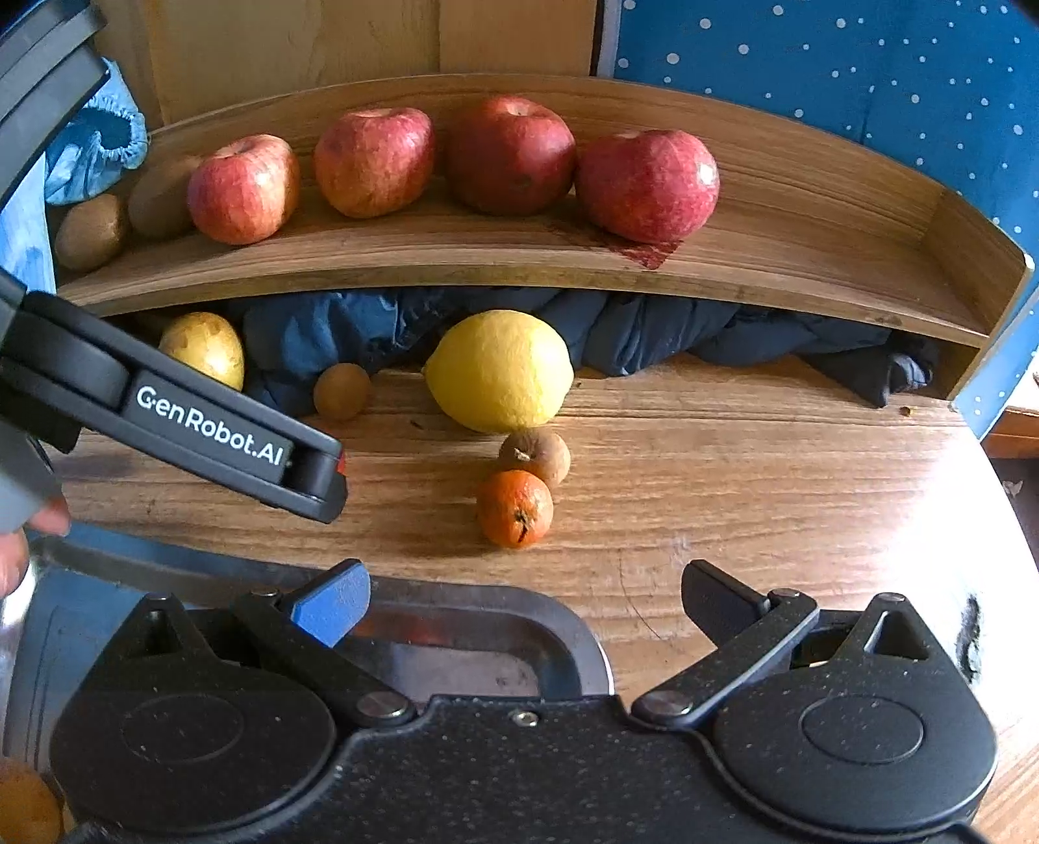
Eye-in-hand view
If you're looking at the lemon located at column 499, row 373 in the image and want to look at the plain yellow-brown round fruit located at column 203, row 341 next, which way do you shift your gaze, right or left?
left

Suppose the picture is shown in a mirror. Does the plain yellow-brown round fruit located at column 203, row 341 then appear on the left?
no

